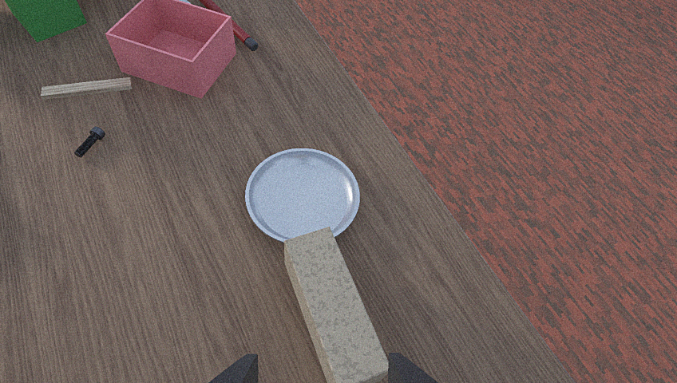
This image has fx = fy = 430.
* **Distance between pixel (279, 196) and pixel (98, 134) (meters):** 0.140
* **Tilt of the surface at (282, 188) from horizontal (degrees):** 0
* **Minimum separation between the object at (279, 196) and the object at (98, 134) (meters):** 0.116
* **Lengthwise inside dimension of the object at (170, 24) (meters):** 0.070
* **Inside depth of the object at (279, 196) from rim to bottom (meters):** 0.009
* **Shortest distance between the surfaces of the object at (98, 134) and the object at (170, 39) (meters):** 0.062
